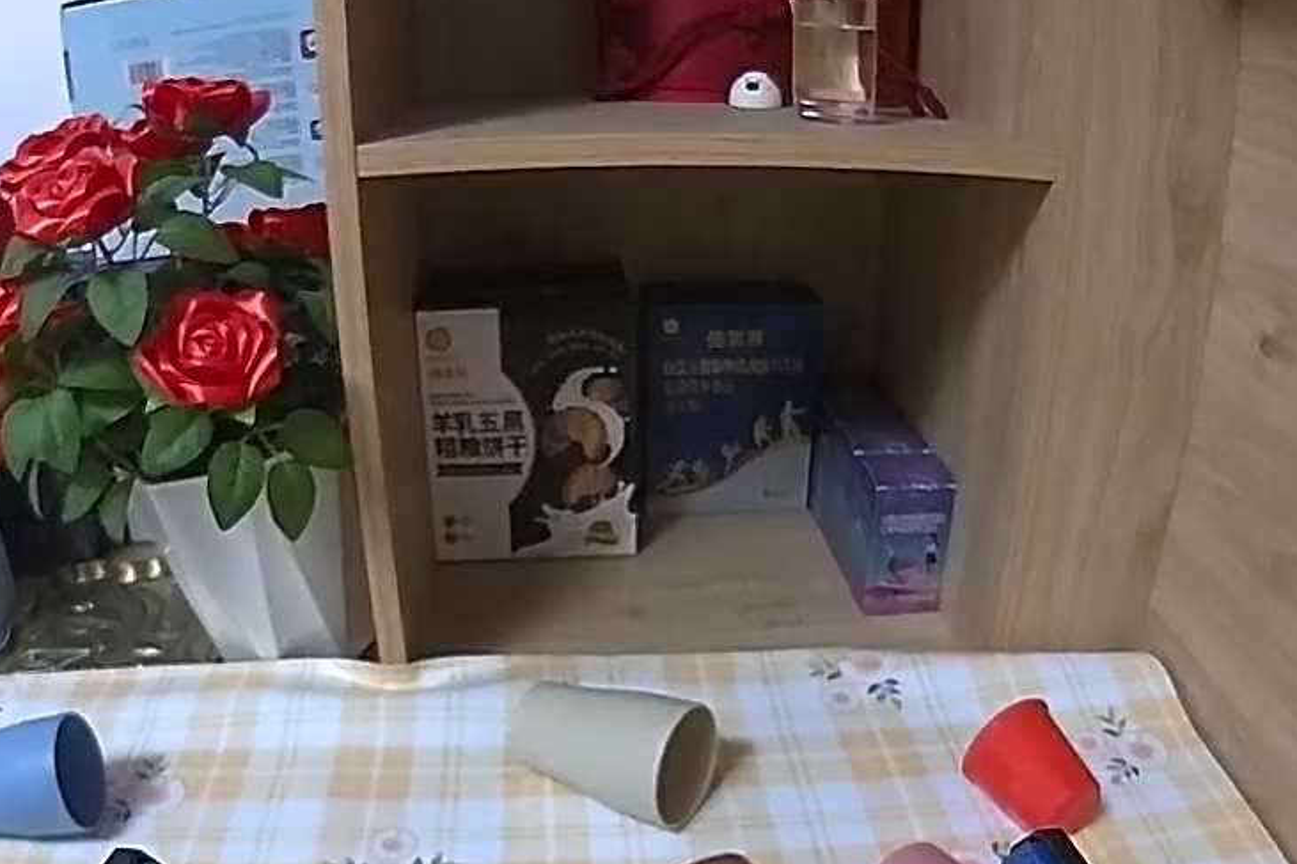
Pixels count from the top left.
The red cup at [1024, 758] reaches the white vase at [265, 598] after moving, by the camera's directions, 0.457 metres to the left, 0.086 metres up and 0.137 metres forward.
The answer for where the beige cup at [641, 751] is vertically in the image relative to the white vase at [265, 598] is down.
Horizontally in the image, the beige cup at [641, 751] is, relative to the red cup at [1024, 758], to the left.
